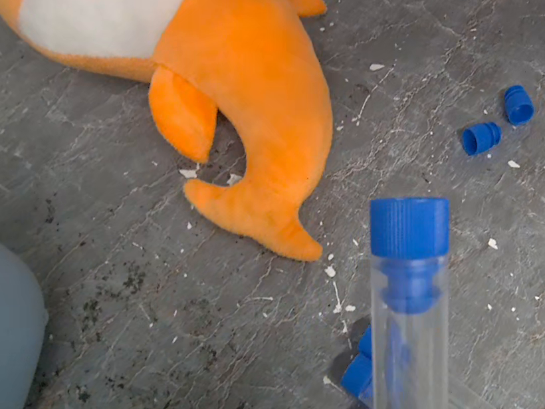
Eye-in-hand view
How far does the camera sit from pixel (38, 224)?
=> From where the picture was taken, pixel (38, 224) is about 26.9cm away.
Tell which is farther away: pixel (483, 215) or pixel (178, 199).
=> Looking at pixel (483, 215) and pixel (178, 199), the one further back is pixel (178, 199).
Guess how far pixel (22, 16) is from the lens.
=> From where the picture was taken, pixel (22, 16) is about 24.6cm away.
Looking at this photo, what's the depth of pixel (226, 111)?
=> From the viewpoint of this photo, pixel (226, 111) is 24.1cm away.
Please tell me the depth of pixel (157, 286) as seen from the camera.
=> Pixel (157, 286) lies at roughly 23.9cm from the camera.
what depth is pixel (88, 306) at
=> Relative to the camera, pixel (88, 306) sits at a depth of 24.2cm.
